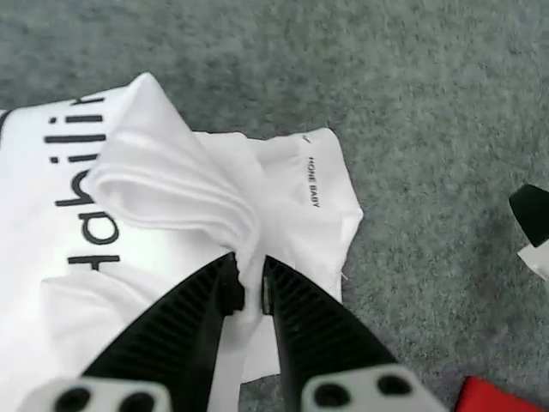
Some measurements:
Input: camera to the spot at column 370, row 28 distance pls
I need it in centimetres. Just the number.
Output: 25.3
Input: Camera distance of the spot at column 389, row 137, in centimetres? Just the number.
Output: 24.9
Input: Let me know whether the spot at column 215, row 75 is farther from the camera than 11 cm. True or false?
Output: true
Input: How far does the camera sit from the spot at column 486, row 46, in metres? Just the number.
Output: 0.287
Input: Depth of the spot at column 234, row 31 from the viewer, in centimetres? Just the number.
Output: 21.9
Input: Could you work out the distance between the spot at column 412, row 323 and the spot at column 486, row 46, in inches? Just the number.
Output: 8.1
